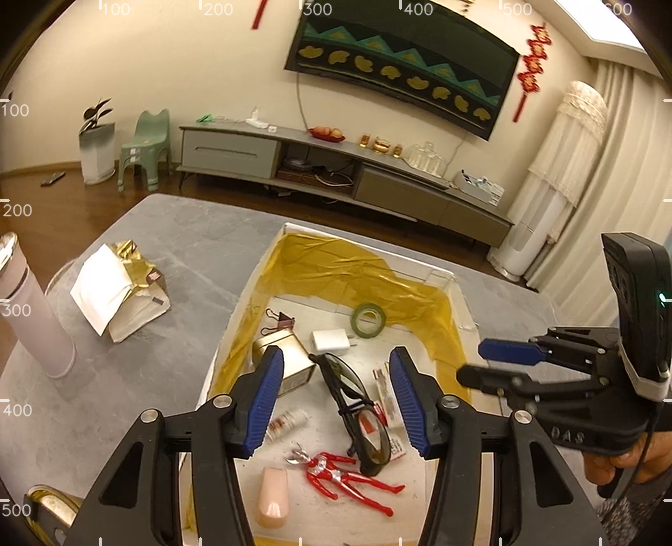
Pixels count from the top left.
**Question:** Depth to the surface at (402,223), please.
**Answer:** It's about 177.2 centimetres away.

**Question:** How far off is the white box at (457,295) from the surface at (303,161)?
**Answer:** It comes to 150.7 centimetres.

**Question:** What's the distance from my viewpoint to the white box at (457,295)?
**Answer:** 28.6 centimetres, roughly.

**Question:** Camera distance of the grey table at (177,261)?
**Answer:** That's 35.7 centimetres.

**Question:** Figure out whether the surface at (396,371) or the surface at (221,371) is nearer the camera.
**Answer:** Looks like the surface at (396,371).

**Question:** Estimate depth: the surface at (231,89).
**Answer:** The camera is 122.7 centimetres from the surface at (231,89).

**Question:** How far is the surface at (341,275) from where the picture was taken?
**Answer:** The camera is 32.1 centimetres from the surface at (341,275).

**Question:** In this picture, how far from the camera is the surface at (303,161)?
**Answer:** 151.2 centimetres, roughly.

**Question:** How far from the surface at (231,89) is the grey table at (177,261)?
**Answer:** I get 157.5 centimetres.

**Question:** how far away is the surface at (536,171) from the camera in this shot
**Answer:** I'd estimate 130.3 centimetres.

